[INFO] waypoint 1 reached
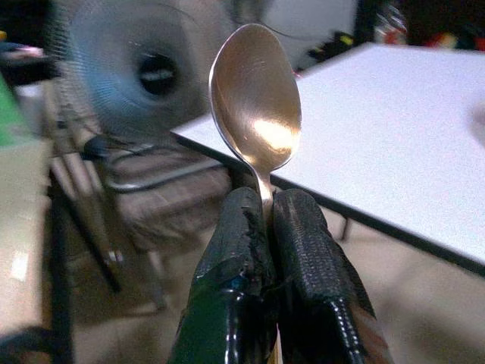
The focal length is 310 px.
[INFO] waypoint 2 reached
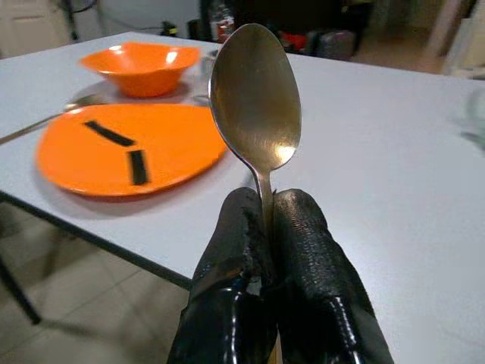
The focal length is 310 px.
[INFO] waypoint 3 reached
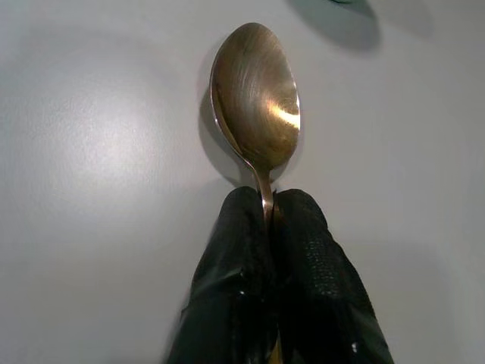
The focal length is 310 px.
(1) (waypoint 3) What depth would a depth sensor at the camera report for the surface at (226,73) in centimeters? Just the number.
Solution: 10.6
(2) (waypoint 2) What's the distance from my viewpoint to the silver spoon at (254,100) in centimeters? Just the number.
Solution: 11.4
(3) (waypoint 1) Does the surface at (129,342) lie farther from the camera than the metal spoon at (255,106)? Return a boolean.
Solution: True
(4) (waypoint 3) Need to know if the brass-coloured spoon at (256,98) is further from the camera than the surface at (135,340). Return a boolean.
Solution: True
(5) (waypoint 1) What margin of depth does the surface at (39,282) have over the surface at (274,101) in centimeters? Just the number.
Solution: 13.1
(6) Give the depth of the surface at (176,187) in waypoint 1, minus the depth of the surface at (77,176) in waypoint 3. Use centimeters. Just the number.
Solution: 72.3
